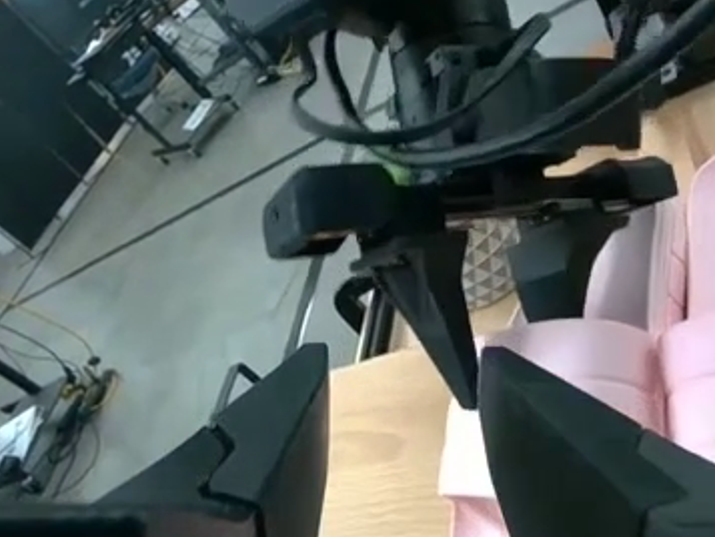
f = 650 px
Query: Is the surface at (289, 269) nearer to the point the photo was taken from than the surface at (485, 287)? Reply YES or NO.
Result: NO
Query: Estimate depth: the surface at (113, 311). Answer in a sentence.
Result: The surface at (113, 311) lies at roughly 3.47 metres from the camera.
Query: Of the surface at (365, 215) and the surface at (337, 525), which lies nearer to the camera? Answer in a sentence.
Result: Of the surface at (337, 525) and the surface at (365, 215), the one nearer the lens is the surface at (365, 215).
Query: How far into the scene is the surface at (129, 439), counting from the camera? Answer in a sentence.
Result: The estimated depth of the surface at (129, 439) from the camera is 2.52 metres.
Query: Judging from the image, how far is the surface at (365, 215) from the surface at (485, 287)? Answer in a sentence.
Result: Between the surface at (365, 215) and the surface at (485, 287), the distance is 0.37 metres.
